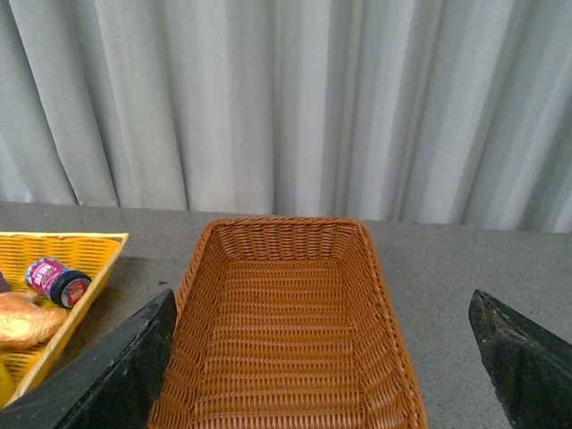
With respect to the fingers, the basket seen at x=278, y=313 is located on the left.
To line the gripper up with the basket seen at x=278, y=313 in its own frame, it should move 2 centimeters left and 26 centimeters down.
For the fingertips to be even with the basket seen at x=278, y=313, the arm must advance 26 centimeters.
